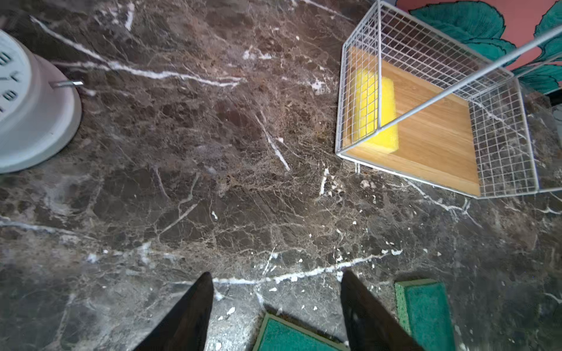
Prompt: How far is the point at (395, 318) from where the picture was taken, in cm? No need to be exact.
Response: It's about 27 centimeters away.

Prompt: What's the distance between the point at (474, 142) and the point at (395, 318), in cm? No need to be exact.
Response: My estimate is 37 centimeters.

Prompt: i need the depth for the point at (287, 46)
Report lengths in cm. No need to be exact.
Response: Roughly 31 centimeters.

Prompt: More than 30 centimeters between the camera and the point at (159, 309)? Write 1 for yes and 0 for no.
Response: 0

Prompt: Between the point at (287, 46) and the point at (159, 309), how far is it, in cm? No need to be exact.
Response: Roughly 36 centimeters in a straight line.

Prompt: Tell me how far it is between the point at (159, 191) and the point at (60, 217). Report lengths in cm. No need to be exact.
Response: Looks like 8 centimeters.

